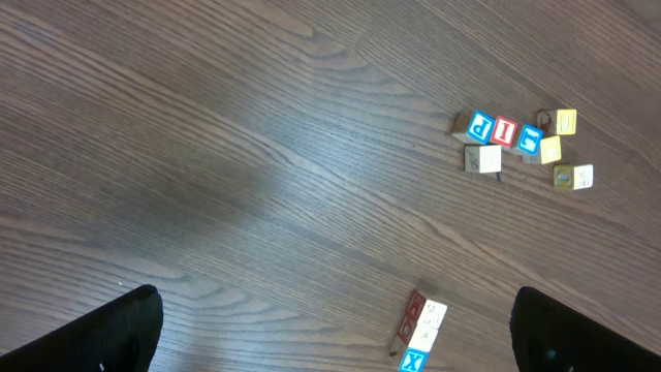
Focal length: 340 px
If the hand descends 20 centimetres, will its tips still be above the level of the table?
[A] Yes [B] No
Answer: [A] Yes
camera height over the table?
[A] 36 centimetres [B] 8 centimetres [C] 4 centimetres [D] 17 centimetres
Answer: [A] 36 centimetres
